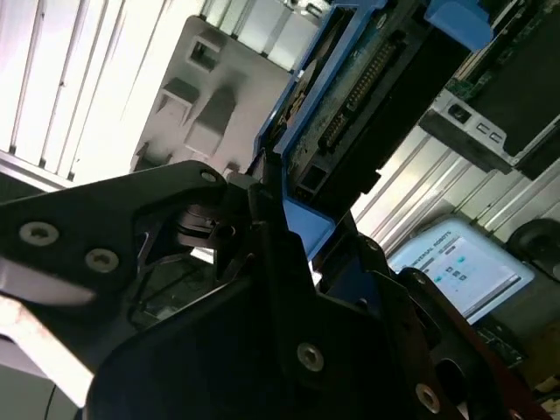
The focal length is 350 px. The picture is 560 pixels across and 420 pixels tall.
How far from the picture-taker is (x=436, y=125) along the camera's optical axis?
0.307 m

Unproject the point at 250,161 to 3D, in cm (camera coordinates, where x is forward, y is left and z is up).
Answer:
(47.5, 3.8, 6.4)

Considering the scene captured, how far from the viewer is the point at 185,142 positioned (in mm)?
315

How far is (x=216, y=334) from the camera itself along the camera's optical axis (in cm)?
6.7

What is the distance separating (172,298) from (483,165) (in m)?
1.665

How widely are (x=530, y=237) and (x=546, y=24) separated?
319 mm

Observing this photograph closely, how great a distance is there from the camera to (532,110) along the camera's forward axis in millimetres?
310

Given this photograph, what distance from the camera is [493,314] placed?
181.0 cm

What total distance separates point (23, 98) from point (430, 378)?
54.3 centimetres

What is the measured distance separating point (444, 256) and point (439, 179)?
4.81 inches

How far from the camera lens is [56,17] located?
392 millimetres

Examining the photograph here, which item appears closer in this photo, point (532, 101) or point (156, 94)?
point (532, 101)

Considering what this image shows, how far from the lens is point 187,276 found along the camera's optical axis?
165.9 centimetres

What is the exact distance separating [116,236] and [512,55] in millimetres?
474

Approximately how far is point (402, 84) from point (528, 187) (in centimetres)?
52.1

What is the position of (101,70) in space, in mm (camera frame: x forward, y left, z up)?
(421, 216, 169)

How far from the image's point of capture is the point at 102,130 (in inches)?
18.20

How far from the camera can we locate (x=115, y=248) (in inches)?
2.74

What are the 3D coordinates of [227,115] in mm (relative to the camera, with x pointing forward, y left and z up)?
(377, 56, 101)

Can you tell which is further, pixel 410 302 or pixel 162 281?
pixel 162 281

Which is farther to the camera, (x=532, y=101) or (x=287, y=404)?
(x=532, y=101)

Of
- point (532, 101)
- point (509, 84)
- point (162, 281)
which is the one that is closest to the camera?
point (532, 101)

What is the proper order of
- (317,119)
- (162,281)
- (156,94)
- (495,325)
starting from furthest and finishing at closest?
(495,325) > (162,281) > (156,94) > (317,119)
